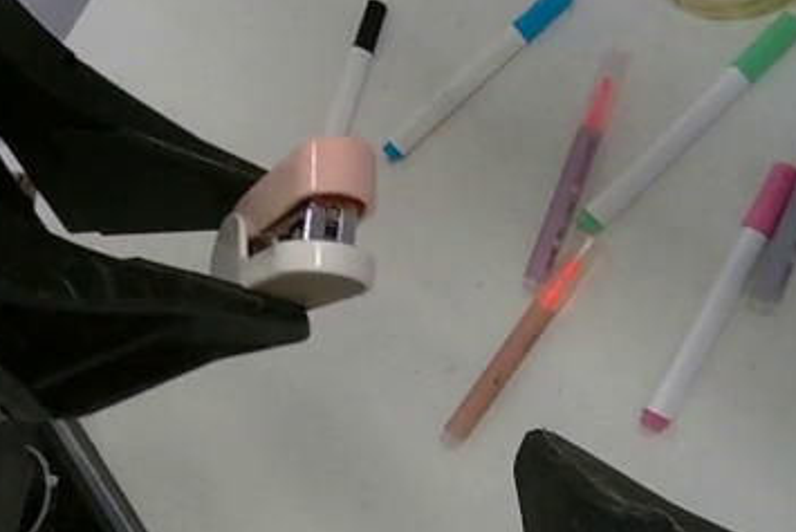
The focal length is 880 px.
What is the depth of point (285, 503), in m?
0.49
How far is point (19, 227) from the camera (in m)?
0.20
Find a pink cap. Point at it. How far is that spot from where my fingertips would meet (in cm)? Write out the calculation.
Where the fingertips would meet: pixel (270, 445), depth ≈ 14.9 cm
Pink cap: pixel (779, 187), depth ≈ 36.2 cm
Ahead = object depth − fingertip depth = 36.2 − 14.9 = 21.3 cm
Right of the fingertips ≈ 20.2 cm
Down from the fingertips ≈ -8.3 cm
Distance = √(ahead² + right² + down²) = √(21.3² + 20.2² + (-8.3)²) = 30.5 cm
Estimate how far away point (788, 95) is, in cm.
37.5
